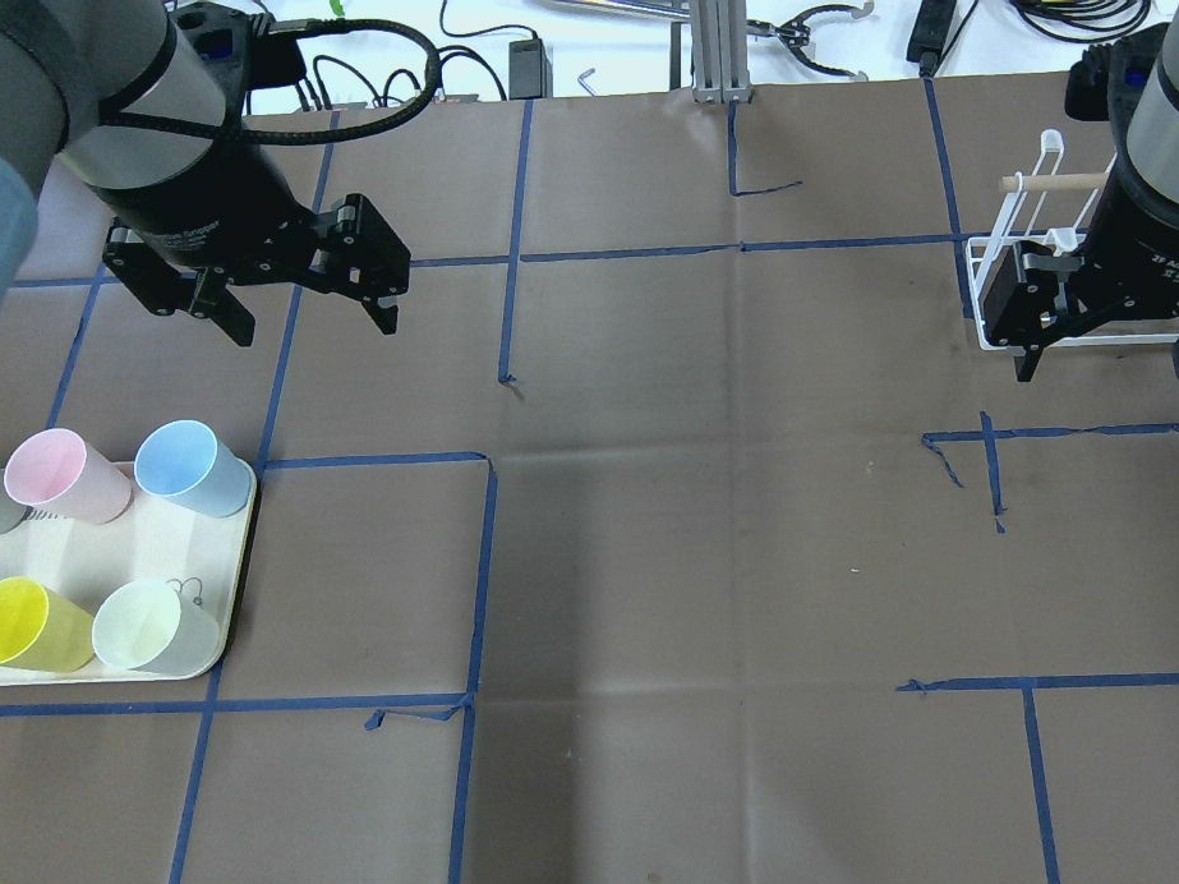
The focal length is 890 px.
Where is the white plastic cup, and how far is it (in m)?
(143, 625), 0.803 m
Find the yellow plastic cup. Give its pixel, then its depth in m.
(12, 622), 0.807 m
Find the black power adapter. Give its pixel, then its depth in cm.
(529, 68), 121.2 cm
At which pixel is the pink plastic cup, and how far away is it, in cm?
(53, 470), 86.2 cm
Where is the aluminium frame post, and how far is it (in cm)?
(719, 69), 102.7 cm
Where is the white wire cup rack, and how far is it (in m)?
(1045, 210), 0.975 m
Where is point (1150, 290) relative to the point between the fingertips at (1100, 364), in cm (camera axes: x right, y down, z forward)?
-2.9, -2.2, -12.1
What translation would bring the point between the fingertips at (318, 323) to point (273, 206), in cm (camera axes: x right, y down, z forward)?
3.0, -4.1, -11.8
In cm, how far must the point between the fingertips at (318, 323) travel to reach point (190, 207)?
15.7
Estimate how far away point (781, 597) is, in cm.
82.1
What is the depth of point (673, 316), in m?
0.951
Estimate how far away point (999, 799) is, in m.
0.740
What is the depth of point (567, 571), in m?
0.842
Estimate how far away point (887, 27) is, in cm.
121.4
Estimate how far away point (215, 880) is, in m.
0.744
